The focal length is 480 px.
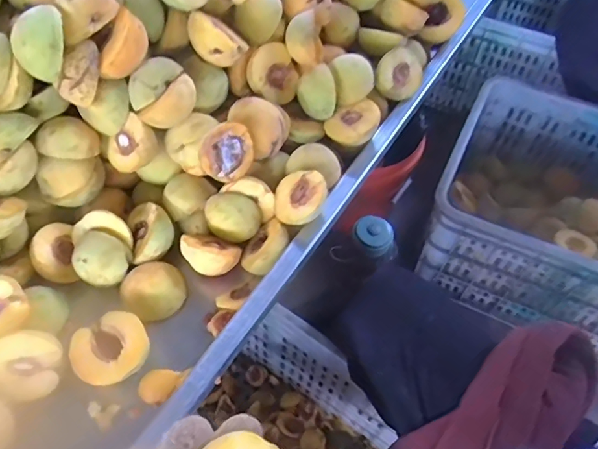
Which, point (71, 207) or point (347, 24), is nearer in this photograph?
point (71, 207)

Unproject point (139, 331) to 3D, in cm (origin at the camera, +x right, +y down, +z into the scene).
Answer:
(-15.8, 10.6, 47.7)

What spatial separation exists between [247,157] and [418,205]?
678mm

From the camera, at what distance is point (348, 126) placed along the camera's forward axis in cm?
57.1

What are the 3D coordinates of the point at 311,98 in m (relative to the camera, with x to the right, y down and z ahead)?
(0.015, -0.149, 0.570)

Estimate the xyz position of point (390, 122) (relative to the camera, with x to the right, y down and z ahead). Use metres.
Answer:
(0.117, -0.131, 0.621)

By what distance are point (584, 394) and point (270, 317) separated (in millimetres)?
391

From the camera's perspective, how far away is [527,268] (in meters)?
0.846

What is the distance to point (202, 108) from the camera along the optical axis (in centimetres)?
54.9

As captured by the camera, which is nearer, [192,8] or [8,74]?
[8,74]

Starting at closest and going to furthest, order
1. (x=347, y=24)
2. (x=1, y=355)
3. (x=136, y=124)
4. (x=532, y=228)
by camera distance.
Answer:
(x=1, y=355) < (x=136, y=124) < (x=347, y=24) < (x=532, y=228)

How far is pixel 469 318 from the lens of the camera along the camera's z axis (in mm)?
1017

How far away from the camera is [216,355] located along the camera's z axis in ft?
1.592

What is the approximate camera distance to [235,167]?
519 millimetres

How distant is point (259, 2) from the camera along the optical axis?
0.543 m

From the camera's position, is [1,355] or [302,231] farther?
[302,231]

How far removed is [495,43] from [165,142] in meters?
0.918

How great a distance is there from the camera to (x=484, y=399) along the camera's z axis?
1.448 ft

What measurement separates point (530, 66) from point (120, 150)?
1.029 meters

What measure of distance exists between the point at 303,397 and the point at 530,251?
18.10 inches

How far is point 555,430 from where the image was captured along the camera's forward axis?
0.419 metres

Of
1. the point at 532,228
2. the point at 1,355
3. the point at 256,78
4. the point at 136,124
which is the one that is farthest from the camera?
the point at 532,228

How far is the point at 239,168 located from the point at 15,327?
0.269 m
